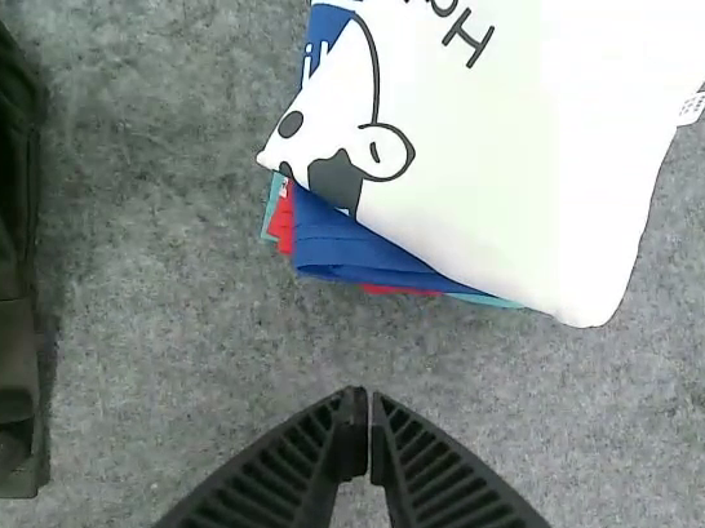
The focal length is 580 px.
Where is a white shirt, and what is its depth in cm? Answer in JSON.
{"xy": [524, 142], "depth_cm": 22.3}
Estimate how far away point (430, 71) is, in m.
0.231
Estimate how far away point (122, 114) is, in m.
0.259
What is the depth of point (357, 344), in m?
0.282
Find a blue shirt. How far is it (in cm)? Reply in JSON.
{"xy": [358, 245], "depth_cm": 22.0}
